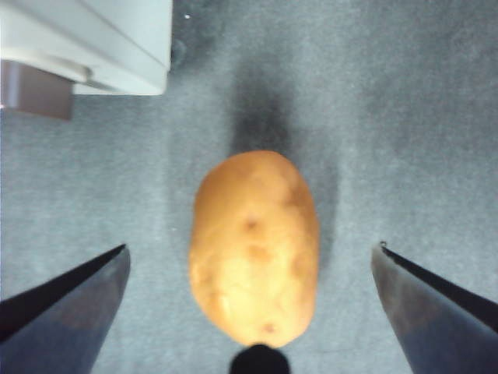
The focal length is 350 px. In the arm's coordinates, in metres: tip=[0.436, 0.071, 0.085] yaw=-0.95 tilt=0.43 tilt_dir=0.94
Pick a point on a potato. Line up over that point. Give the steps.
Potato: at (256, 245)
Where the gripper would land: (259, 248)
Offset right in the image: about -0.001 m
Offset up in the image: about 0.001 m
Image right, in the arm's axes = (cos(yaw), sin(yaw)) = (cos(-0.95), sin(-0.95)) = (0.582, -0.813)
Image up, in the arm's axes = (-sin(yaw), cos(yaw)) = (0.813, 0.582)
Move = offset right * image right + offset up * image up = -0.001 * (0.582, -0.813) + 0.001 * (0.813, 0.582) = (0.000, 0.001) m
Goal = tip + move = (0.436, 0.071) + (0.000, 0.001) = (0.436, 0.072) m
Distance to move = sqrt(0.000^2 + 0.001^2) = 0.001 m
Lined up already (within 0.02 m)? 0.001 < 0.02, so yes
